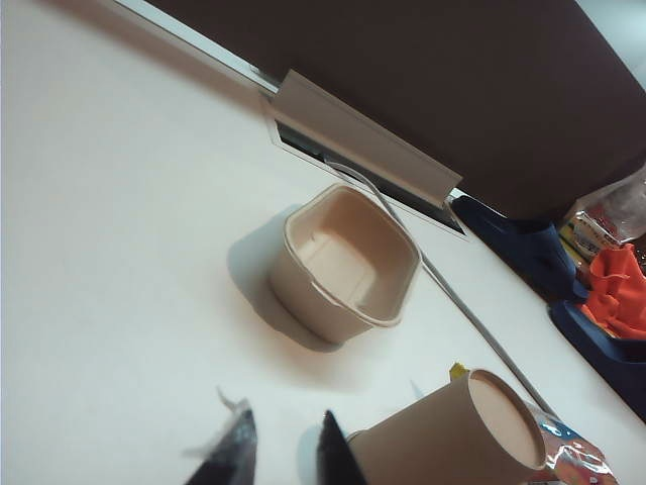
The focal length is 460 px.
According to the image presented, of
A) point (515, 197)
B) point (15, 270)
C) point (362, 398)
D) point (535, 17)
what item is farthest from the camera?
point (515, 197)

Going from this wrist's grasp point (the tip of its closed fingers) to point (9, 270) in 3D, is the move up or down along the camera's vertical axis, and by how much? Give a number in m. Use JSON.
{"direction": "up", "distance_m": 0.025}

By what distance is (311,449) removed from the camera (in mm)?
267

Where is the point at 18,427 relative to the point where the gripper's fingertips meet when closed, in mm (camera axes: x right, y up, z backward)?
(-117, -36, -89)

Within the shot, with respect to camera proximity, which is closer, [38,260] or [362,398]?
[38,260]

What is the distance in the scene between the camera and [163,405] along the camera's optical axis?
0.23m

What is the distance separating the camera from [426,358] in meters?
0.42

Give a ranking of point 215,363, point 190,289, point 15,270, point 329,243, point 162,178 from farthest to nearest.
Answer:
point 329,243
point 162,178
point 190,289
point 215,363
point 15,270

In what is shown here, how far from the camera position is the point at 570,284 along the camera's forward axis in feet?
2.50

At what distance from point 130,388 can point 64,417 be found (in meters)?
0.03

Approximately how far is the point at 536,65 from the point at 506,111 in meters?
0.08

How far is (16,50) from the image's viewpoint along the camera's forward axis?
35.3 cm

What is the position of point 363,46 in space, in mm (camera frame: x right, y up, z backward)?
(43, 263, -614)

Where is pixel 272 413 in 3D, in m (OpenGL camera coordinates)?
(-0.035, -0.099, -0.267)

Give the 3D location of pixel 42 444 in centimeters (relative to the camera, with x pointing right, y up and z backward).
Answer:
(-11.7, -8.1, -18.6)

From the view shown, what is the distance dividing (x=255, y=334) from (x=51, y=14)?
0.36 m

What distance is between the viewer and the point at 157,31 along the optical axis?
0.55 m

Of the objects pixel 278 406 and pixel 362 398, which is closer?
pixel 278 406

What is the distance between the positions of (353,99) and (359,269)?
319mm

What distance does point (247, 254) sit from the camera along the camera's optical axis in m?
0.36

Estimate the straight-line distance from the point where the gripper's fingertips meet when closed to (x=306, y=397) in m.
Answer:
0.21

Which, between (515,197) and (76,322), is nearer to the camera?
(76,322)

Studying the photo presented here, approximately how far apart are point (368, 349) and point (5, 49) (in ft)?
1.19

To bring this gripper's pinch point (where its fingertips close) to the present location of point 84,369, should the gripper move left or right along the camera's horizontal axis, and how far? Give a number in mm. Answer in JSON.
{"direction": "left", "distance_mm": 108}

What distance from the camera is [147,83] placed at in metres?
0.45

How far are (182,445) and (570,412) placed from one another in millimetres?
475

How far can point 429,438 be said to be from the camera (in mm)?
224
